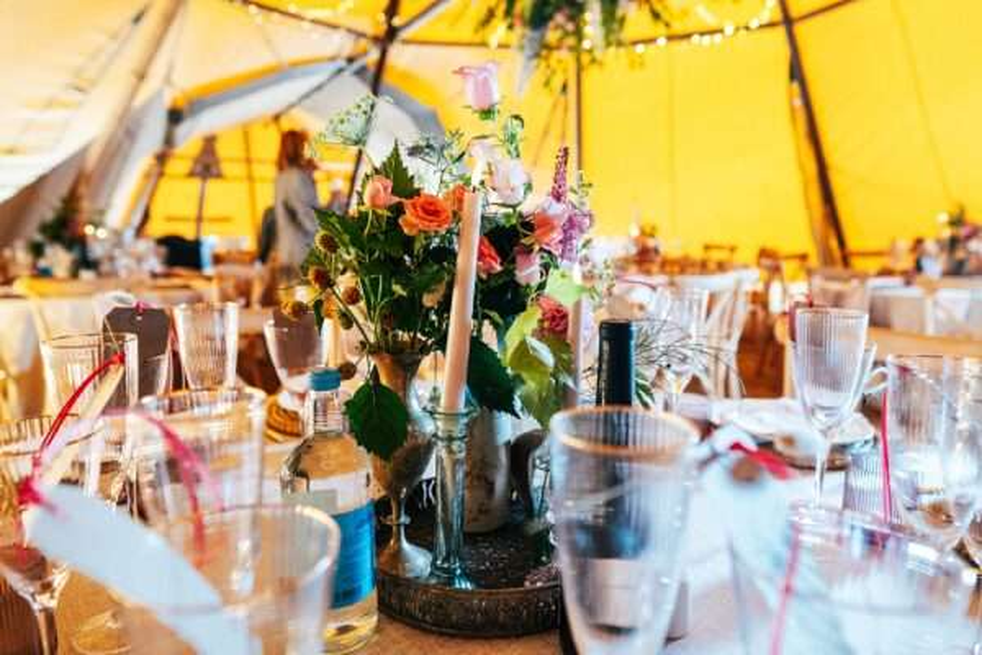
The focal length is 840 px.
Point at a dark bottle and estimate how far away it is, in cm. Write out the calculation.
Location: (606, 395)
Edge pixels: (563, 654), (622, 323)
Span in the image = √((622 - 563)² + (654 - 323)²) = 336 px
Real span ≈ 28.0 cm
Depth = focal length · real span / span in the image = 840 · 28.0 / 336 = 70.0 cm
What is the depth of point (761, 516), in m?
0.539
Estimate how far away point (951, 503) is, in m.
0.703
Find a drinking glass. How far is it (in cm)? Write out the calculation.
Location: (828, 372)
Edge pixels: (820, 501), (832, 308)
Span in the image = √((832 - 820)² + (501 - 308)²) = 193 px
Real span ≈ 20.8 cm
Depth = focal length · real span / span in the image = 840 · 20.8 / 193 = 90.5 cm
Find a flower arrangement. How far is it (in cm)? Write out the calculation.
Location: (419, 264)
Edge pixels: (403, 441), (459, 71)
Span in the image = √((459 - 403)² + (441 - 71)²) = 374 px
Real span ≈ 36.0 cm
Depth = focal length · real span / span in the image = 840 · 36.0 / 374 = 80.9 cm
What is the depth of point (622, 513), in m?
0.523
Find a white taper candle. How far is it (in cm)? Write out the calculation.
Location: (462, 303)
Edge pixels: (450, 411), (473, 194)
Span in the image = √((473 - 450)² + (411 - 194)²) = 218 px
Real span ≈ 18.5 cm
Depth = focal length · real span / span in the image = 840 · 18.5 / 218 = 71.3 cm
